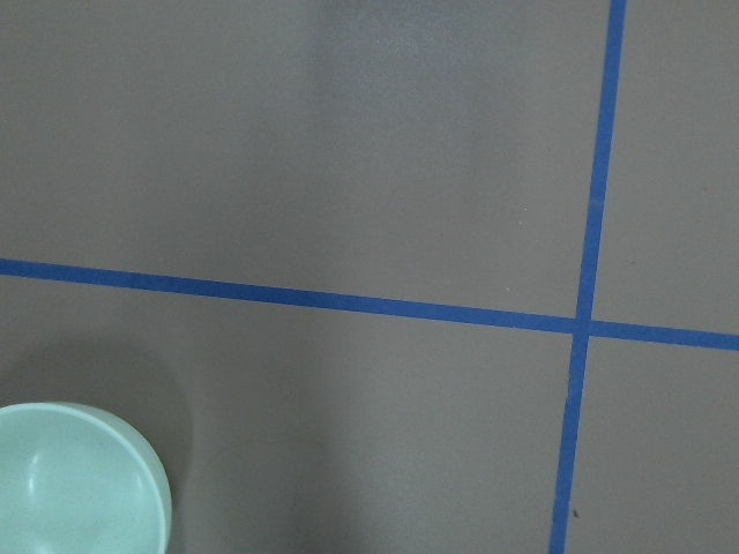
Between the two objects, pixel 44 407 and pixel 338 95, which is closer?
pixel 44 407

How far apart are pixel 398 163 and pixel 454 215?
4.8 centimetres

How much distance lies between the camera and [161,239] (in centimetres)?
33.5

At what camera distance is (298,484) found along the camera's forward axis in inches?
13.32

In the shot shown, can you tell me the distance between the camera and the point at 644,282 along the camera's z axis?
33.6 centimetres

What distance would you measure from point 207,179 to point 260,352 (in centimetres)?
11.4

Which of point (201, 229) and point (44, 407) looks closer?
point (44, 407)

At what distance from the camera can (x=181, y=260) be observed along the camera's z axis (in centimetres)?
33.5

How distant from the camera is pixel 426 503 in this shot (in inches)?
13.35

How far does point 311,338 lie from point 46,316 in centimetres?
16.7

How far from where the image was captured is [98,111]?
33.3 cm

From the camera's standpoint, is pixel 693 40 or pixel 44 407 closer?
pixel 44 407

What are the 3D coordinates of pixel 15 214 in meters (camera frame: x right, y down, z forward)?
(-0.223, -0.038, 0.334)

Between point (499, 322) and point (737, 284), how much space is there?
15.3 centimetres

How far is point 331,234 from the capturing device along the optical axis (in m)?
0.335

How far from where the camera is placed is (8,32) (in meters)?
0.332

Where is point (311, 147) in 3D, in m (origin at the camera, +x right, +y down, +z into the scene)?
(-0.037, -0.080, 0.334)

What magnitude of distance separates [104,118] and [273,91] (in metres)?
0.107

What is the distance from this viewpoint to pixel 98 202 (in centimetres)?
33.4

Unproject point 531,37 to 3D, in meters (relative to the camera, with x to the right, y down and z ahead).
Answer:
(0.101, -0.149, 0.333)

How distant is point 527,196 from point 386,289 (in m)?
0.106
